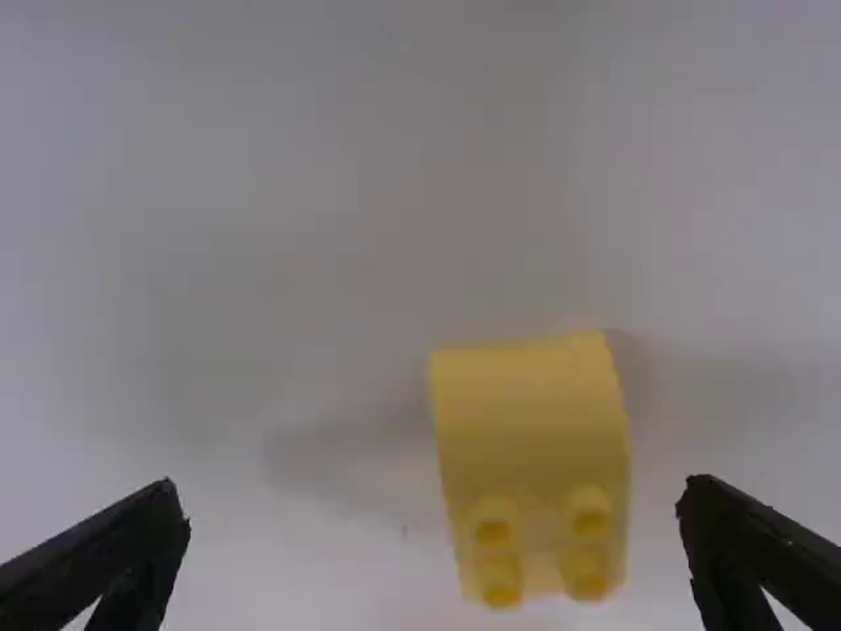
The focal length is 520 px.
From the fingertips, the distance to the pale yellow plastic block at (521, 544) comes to 0.02 m.
